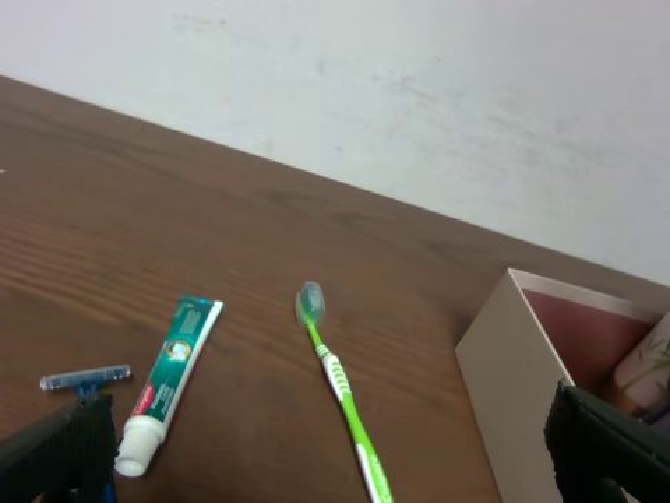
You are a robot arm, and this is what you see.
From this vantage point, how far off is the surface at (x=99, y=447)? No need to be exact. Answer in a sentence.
The camera sees the surface at (x=99, y=447) at a depth of 8 cm.
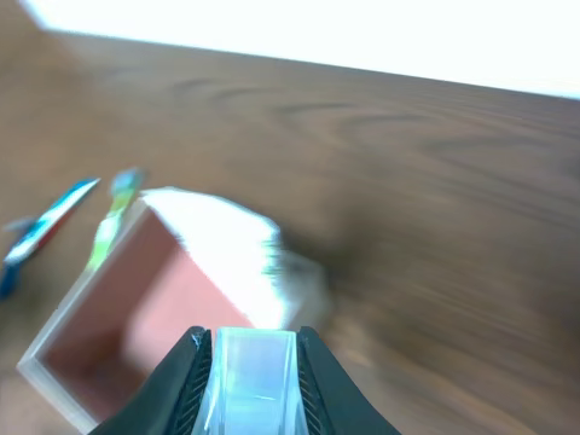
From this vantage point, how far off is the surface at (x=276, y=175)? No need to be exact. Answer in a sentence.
The camera sees the surface at (x=276, y=175) at a depth of 48 cm.
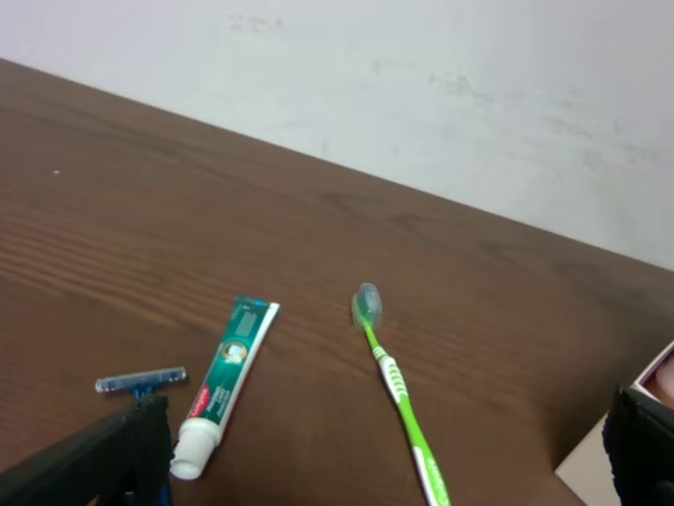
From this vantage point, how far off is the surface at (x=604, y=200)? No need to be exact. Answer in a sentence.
The camera sees the surface at (x=604, y=200) at a depth of 59 cm.
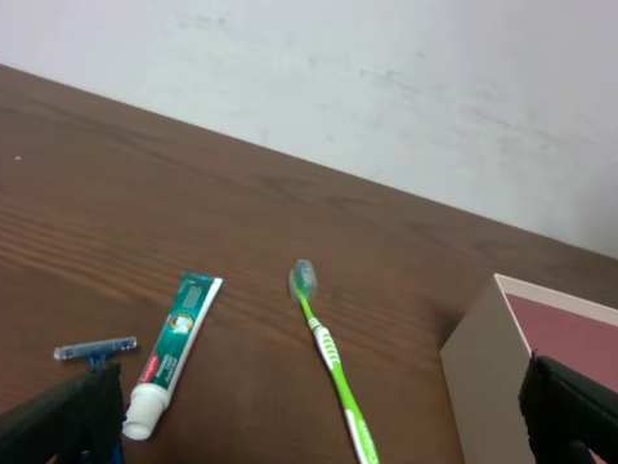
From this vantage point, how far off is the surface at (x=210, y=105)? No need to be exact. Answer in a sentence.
The camera sees the surface at (x=210, y=105) at a depth of 59 cm.
